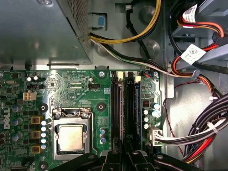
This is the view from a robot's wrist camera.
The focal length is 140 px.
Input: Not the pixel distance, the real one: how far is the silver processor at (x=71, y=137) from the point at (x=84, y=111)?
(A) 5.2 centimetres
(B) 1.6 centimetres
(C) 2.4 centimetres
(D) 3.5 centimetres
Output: D
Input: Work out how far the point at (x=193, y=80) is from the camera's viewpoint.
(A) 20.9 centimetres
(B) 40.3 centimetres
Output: A
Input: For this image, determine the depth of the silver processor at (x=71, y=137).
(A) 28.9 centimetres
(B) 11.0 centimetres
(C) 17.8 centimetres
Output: C
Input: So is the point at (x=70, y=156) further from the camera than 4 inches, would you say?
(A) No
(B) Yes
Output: B
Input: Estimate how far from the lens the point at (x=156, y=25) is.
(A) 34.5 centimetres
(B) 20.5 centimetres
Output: B
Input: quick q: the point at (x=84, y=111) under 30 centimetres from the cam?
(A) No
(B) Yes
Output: B
